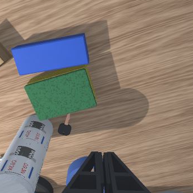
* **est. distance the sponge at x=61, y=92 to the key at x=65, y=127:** 3.4 in
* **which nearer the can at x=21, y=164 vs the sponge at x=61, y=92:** the can
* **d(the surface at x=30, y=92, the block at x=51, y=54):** 2.5 in
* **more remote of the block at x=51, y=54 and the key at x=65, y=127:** the key
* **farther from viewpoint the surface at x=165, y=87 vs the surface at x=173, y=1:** the surface at x=165, y=87
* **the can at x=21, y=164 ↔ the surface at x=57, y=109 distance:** 3.6 in
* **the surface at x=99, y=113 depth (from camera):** 13.0 in
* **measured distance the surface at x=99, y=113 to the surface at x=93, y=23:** 5.7 in
